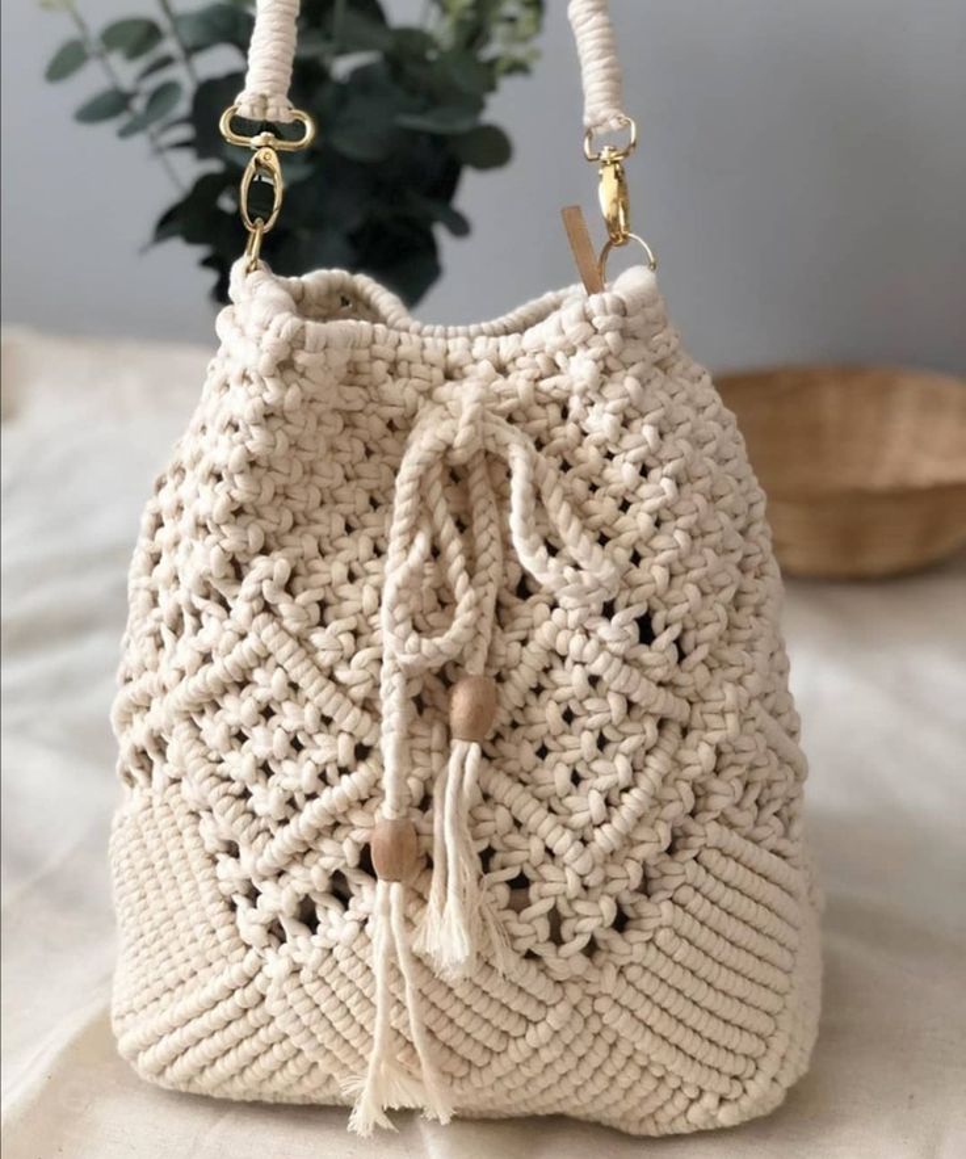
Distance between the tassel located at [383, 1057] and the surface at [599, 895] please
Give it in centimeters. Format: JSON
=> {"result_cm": 8.9}
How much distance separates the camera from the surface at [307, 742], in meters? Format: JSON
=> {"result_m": 0.670}
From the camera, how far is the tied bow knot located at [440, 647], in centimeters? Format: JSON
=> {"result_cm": 65.4}
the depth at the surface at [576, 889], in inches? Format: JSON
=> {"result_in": 26.3}
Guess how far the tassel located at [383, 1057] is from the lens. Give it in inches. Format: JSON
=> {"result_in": 26.5}
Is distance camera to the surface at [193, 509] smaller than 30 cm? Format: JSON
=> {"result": false}
